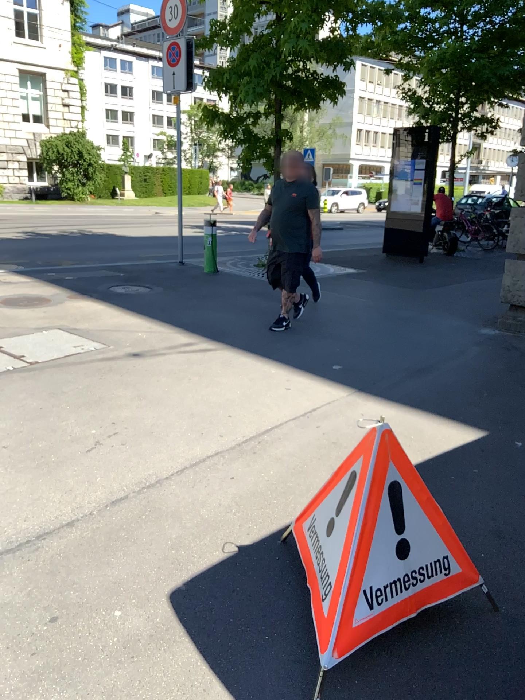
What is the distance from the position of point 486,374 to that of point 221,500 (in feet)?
9.22

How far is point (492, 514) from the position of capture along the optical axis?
2635mm

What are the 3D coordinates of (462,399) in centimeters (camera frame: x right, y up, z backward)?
(137, -35, -405)

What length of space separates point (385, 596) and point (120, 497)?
4.25 feet

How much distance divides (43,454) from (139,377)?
48.0 inches

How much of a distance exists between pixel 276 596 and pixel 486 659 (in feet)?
2.26

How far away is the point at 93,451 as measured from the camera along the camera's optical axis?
2.97 meters

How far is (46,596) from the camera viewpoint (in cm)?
198

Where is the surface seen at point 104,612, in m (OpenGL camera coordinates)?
(-0.52, -0.87, -1.92)

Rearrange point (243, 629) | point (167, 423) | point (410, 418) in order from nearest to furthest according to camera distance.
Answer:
1. point (243, 629)
2. point (167, 423)
3. point (410, 418)

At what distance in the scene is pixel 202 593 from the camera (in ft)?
6.68

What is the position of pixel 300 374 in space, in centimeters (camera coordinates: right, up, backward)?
(28, -20, -436)

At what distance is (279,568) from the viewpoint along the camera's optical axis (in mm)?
2164

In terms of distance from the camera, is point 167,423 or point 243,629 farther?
point 167,423

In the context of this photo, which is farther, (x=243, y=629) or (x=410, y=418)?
(x=410, y=418)

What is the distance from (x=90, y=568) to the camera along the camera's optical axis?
2119 millimetres

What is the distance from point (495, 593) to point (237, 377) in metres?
2.40

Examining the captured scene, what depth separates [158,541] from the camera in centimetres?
230

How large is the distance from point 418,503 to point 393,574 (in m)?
0.23

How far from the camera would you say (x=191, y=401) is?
370 cm

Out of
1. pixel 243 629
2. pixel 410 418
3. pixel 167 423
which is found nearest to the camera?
pixel 243 629

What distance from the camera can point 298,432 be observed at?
336 cm
